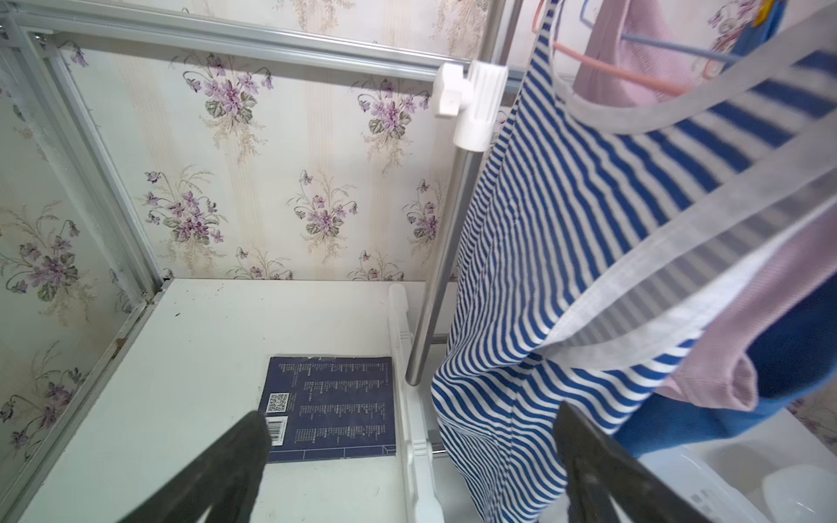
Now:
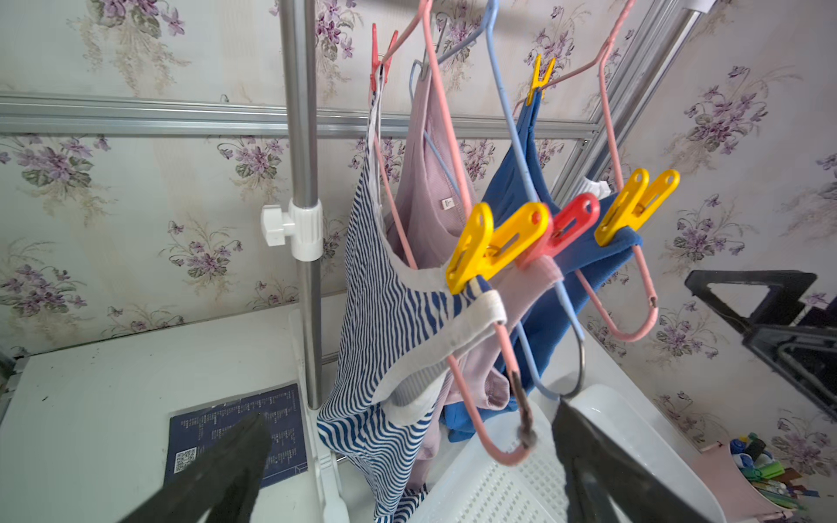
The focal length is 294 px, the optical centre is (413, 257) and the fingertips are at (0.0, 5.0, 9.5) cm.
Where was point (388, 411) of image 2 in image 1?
[570, 357]
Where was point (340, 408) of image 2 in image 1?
[474, 359]
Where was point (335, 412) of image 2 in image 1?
[463, 365]
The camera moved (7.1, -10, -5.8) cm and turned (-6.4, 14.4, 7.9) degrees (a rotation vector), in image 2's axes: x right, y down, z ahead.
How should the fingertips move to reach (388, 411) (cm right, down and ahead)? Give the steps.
Match in image 1: (570, 357)
Lens distortion: small
With the camera's turn undone = (570, 357) rotated by (6.4, -14.4, -7.9) degrees = (490, 299)
Parallax in y = 299 - 411 = -112 px
Pixels from centre = 299 - 257 = 42 px
Depth = (focal length * move down - pixels from centre * move ahead) / parallax = (294 * (-10) - 42 * (-5.8)) / (-112) = (-2940 - (-243.6)) / (-112) = -2696.4 / (-112) = 24.1 cm
Right of the camera ≈ -2.0 cm
Down from the camera ≈ 11.8 cm
From the fingertips = (right, down, depth) - fingertips = (-2.0, 11.8, 24.1) - (0.0, 5.0, 9.5) = (-2.0, 6.8, 14.6) cm
Between the fingers? no
